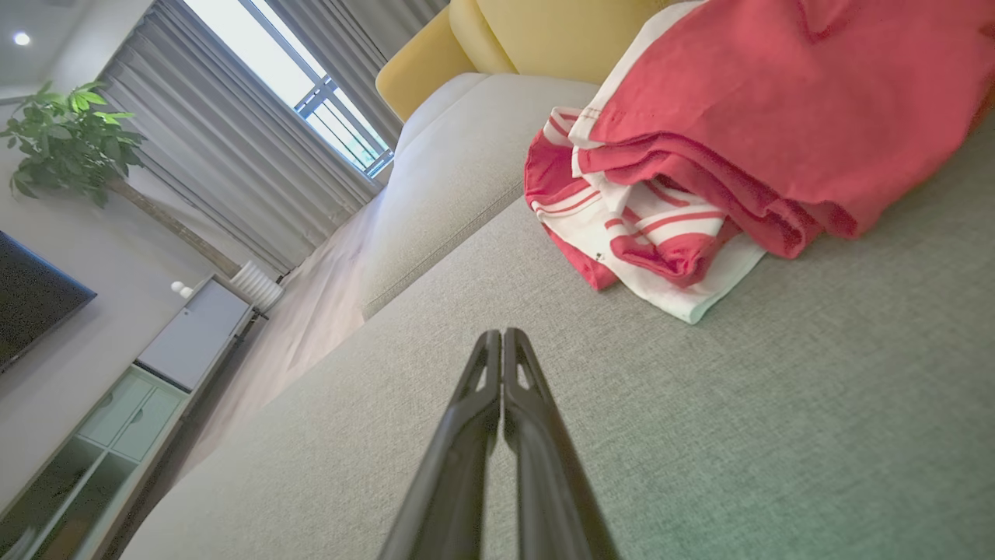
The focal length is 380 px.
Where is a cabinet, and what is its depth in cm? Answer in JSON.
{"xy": [193, 334], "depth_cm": 227.7}
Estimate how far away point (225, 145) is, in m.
3.17
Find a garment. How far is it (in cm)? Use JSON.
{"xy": [731, 155], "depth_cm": 15.1}
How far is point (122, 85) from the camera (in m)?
2.82
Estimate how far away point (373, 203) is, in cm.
333.4
